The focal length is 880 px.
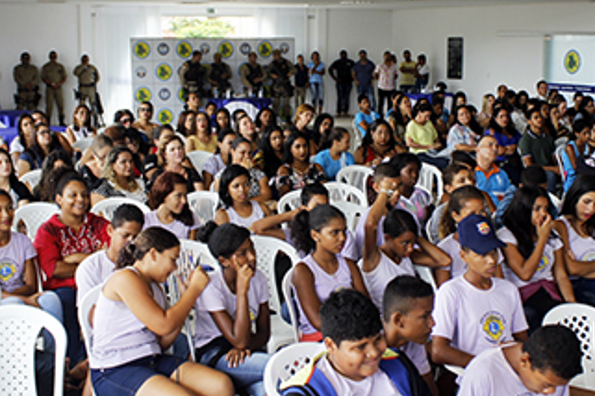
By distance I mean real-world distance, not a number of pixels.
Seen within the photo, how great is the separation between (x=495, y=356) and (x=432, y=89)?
17213mm

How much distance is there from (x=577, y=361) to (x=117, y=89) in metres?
16.5

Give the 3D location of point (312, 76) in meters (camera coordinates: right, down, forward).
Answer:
(0.33, -2.61, 18.93)

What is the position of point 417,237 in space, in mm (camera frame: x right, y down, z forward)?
(618, 204, 4498)

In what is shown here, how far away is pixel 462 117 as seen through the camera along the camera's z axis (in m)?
9.20

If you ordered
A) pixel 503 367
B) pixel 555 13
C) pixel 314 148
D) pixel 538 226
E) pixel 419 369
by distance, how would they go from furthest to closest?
pixel 555 13 → pixel 314 148 → pixel 538 226 → pixel 419 369 → pixel 503 367

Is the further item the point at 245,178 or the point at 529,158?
the point at 529,158

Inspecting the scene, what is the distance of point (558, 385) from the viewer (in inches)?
107

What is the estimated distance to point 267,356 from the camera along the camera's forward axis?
3.68 m

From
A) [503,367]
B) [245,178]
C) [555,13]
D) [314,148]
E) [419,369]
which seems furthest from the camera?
[555,13]

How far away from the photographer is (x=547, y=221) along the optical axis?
4.23 m

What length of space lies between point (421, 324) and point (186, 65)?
13980 millimetres

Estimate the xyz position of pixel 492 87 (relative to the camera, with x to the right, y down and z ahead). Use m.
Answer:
(4.02, -2.28, 17.97)

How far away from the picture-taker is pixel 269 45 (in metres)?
18.1

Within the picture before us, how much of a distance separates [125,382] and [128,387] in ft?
0.09

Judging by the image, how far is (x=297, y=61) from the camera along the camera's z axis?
61.2 feet

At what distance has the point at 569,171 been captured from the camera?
7.70 m

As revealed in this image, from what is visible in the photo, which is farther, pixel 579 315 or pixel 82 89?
pixel 82 89

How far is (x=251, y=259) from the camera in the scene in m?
3.73

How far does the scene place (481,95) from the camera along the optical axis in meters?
18.3

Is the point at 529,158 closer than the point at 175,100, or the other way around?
the point at 529,158

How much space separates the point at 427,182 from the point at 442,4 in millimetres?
10641

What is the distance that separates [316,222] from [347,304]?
1.32m
